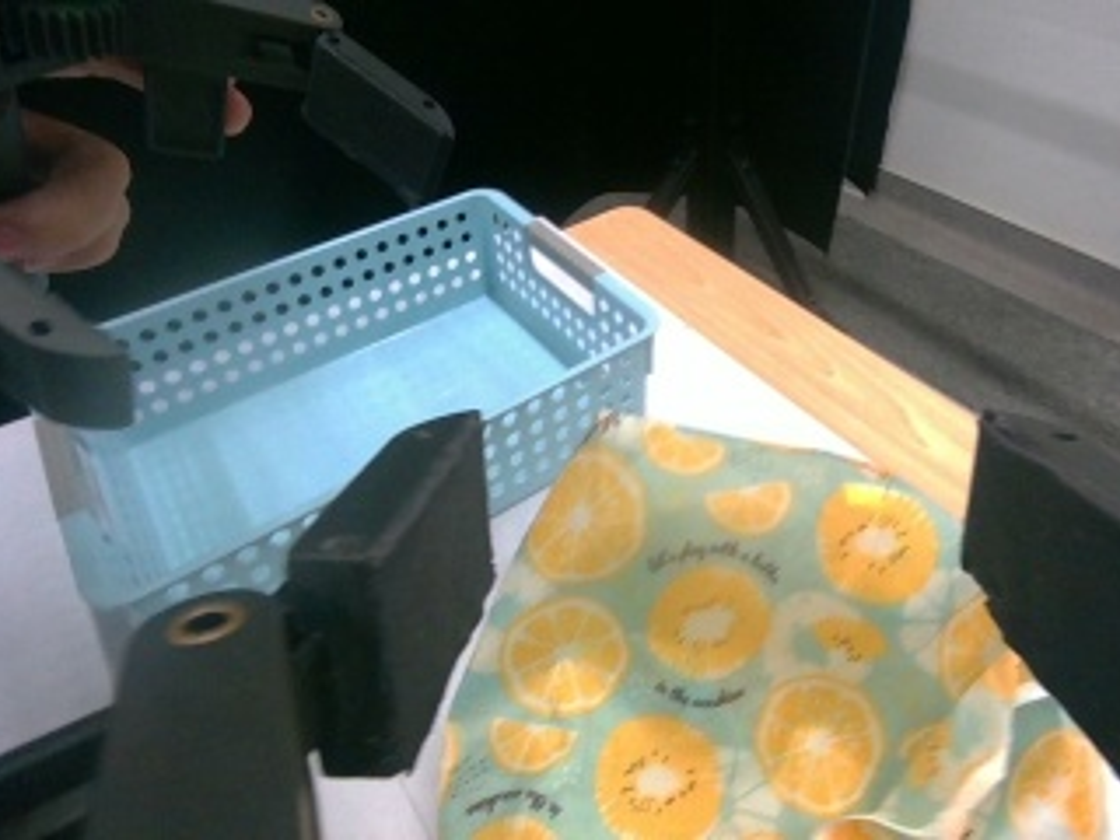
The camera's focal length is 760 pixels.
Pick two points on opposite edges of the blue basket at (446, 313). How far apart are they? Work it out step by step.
Physical size: about 29.4 cm
Edge pixels: (58, 506), (633, 296)
Size in the image = sqrt((633 - 58)^2 + (506 - 296)^2) = 612 px
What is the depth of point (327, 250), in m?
0.492
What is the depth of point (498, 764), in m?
0.274
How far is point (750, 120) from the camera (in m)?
1.508
